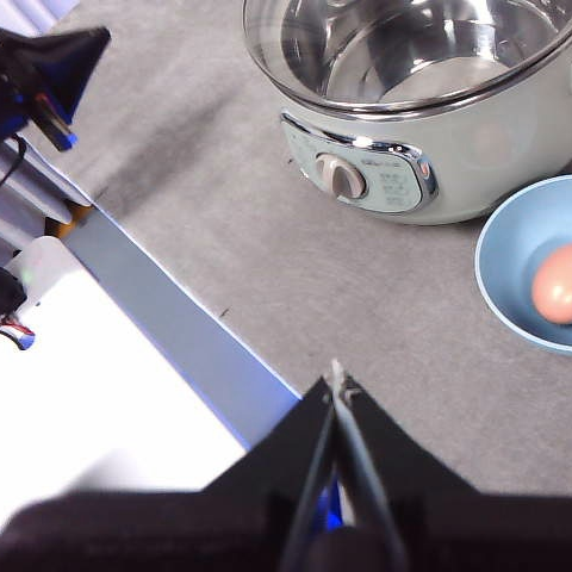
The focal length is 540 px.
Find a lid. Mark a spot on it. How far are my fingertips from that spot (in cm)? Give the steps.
Where the fingertips would meet: pixel (336, 387), depth ≈ 13.4 cm
Lid: pixel (342, 54), depth ≈ 45.4 cm
Ahead = object depth - fingertip depth = 45.4 - 13.4 = 32.0 cm
Right of the fingertips ≈ 0.5 cm
Down from the fingertips ≈ -22.0 cm
Straight-line distance = sqrt(ahead^2 + right^2 + down^2) = sqrt(32.0^2 + 0.5^2 + (-22.0)^2) = 38.8 cm
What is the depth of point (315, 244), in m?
0.46
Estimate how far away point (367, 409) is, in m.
0.11
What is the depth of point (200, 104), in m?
0.58
